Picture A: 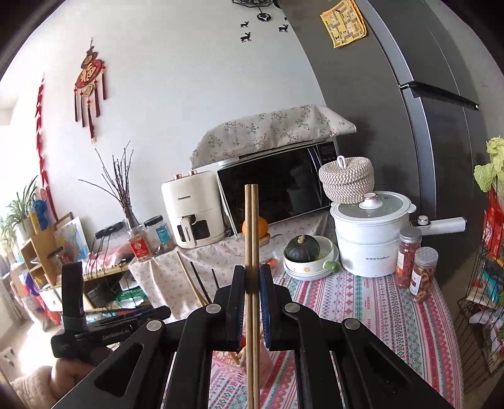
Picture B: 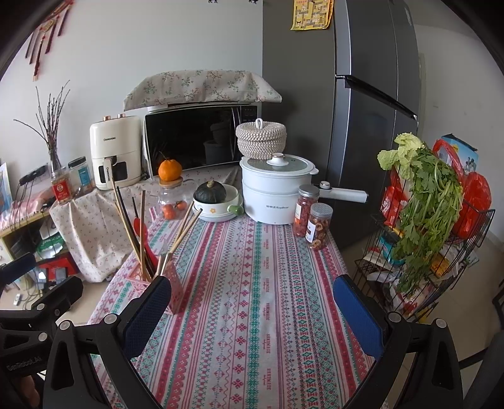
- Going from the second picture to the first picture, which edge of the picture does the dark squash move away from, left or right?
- Left
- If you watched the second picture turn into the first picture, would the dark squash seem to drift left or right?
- Right
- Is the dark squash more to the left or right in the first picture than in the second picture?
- Right
